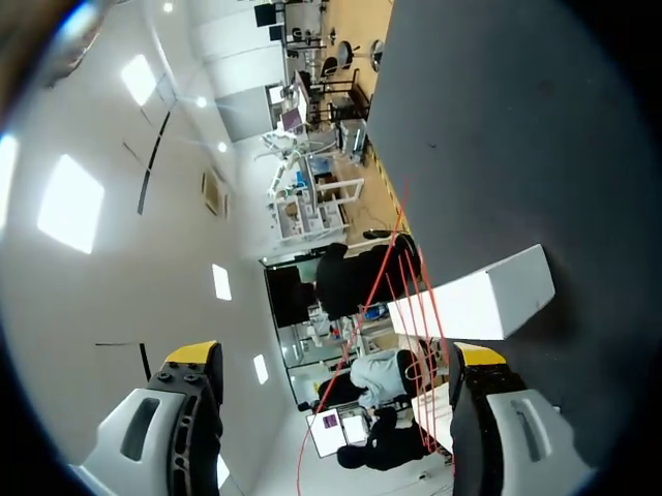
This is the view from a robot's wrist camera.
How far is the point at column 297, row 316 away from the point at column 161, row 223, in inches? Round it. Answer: roughly 76 inches
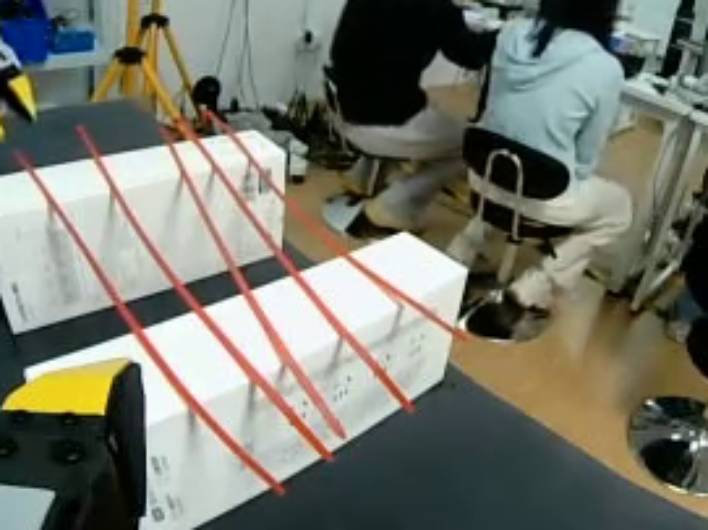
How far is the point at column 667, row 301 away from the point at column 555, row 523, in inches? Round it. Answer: roughly 75 inches
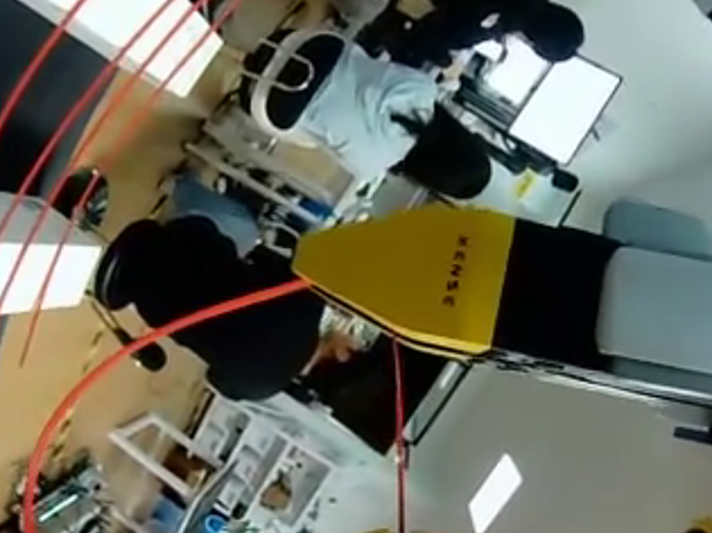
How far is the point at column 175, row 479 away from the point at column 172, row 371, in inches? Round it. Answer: roughly 36 inches
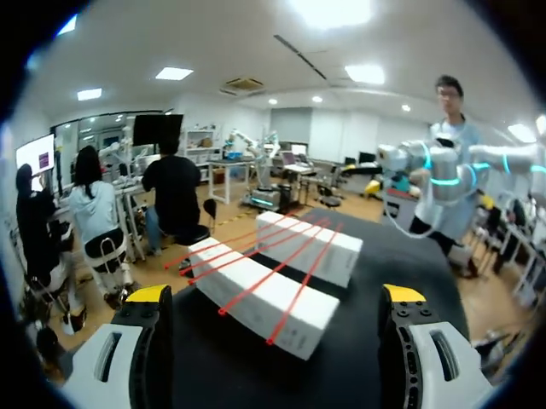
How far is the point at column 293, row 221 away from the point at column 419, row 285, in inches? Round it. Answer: roughly 17 inches
